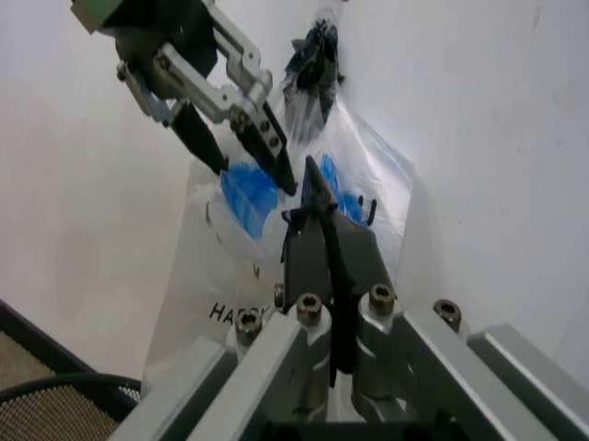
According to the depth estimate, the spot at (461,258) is 15.9 in from the camera.
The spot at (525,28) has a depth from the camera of 14.5 in.
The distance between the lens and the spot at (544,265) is 14.8 in.
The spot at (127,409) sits 23.5 in from the camera.
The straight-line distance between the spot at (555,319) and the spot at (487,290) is 3.2 in.
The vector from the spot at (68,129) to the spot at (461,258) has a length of 29.4 in.
